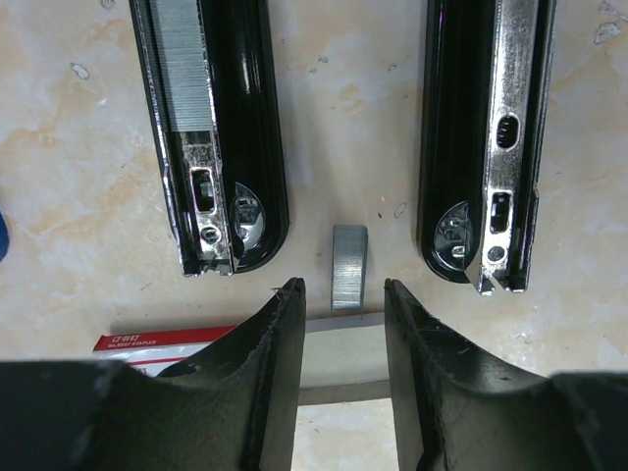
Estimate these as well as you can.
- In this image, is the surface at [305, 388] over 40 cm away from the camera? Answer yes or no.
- no
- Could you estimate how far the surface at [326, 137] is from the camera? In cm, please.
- Roughly 14.4 cm.
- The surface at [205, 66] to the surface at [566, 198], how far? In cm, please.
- roughly 12.9 cm
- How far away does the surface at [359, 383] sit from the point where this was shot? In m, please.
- Looks like 0.185 m.
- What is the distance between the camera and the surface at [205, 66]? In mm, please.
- The camera is 109 mm from the surface at [205, 66].
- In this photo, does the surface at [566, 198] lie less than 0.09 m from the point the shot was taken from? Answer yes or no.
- no
